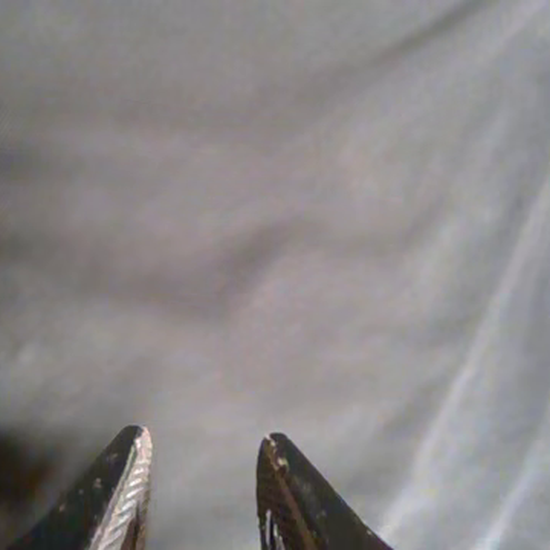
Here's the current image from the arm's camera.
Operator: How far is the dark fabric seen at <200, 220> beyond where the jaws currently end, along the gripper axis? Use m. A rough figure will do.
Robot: 0.09 metres.
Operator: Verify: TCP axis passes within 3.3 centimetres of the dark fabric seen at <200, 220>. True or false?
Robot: True.
